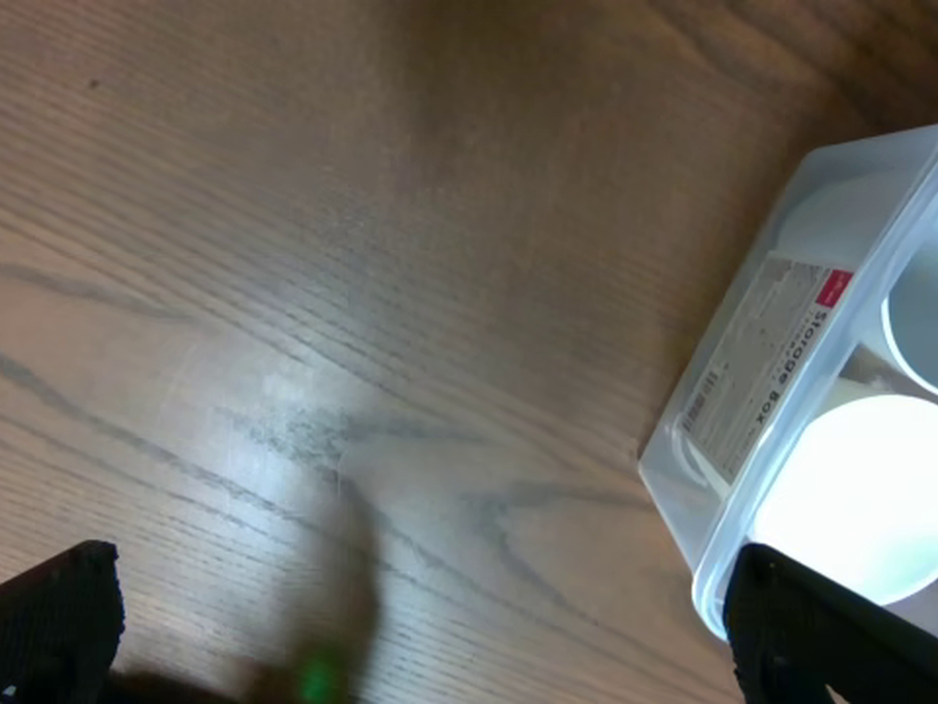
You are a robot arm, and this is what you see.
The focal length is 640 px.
Would a 2 inches advance of the TCP along its approach vector fall short of the container located at 765,372? Reply YES or NO.
YES.
Is the container located at 765,372 left or right of the robot hand?
Right.
